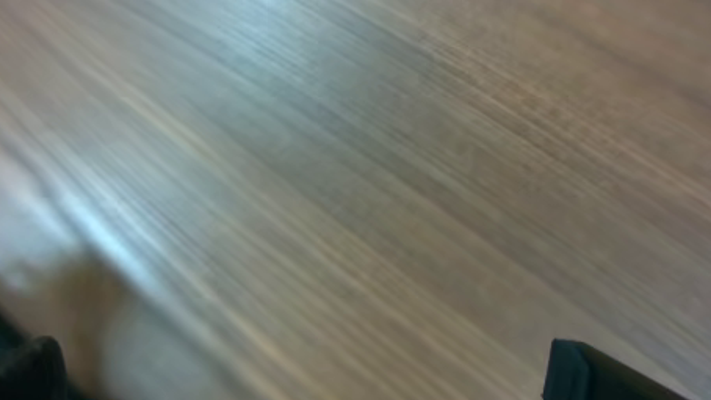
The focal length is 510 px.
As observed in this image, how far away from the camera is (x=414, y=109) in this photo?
0.333 meters

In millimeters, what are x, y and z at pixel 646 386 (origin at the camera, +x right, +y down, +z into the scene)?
(42, 27, 78)

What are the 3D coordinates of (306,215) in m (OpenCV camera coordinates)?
(-0.034, 0.010, 0.347)

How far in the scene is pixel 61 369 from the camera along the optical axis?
0.306 feet

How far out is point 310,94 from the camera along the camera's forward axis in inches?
13.66

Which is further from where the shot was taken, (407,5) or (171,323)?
(171,323)

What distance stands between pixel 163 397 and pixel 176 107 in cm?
21.4

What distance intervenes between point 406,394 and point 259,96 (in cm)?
22.2

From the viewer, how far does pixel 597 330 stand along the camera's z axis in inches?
12.32

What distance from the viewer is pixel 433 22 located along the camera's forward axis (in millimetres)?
331

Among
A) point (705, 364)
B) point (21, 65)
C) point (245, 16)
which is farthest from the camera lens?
point (21, 65)

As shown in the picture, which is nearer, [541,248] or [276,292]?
[541,248]

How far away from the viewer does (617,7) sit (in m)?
0.310

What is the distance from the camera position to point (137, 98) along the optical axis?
37.4cm

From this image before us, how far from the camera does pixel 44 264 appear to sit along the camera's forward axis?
1.277ft

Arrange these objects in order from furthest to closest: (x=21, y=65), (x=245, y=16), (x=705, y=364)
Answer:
(x=21, y=65) > (x=245, y=16) > (x=705, y=364)

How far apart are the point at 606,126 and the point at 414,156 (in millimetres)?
114

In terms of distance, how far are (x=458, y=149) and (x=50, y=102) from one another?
32.1cm

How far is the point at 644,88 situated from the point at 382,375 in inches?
9.30

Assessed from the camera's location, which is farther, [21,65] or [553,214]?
[21,65]

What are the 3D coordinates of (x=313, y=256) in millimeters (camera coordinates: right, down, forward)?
(-29, 38, 346)

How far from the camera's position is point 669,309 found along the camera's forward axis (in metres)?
0.306

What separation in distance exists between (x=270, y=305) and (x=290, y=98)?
144 millimetres
